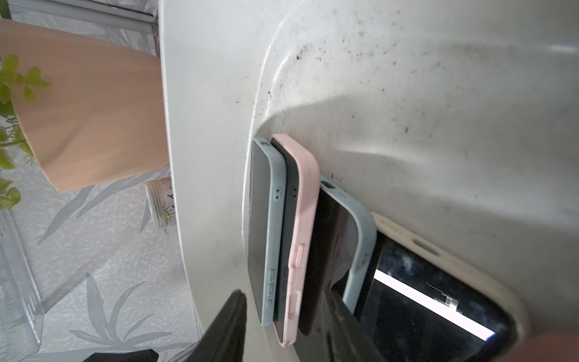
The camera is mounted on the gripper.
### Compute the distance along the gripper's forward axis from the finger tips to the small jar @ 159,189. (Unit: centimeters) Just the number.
24.0

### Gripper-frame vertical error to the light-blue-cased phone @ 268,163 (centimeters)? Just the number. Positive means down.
-4.0

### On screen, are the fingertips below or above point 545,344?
above

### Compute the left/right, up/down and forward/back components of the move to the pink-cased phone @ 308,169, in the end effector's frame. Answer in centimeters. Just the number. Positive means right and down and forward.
(1.3, -4.5, 3.9)

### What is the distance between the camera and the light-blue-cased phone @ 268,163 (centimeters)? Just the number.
12.9

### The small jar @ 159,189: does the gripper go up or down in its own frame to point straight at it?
down

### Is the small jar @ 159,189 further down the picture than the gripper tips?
no

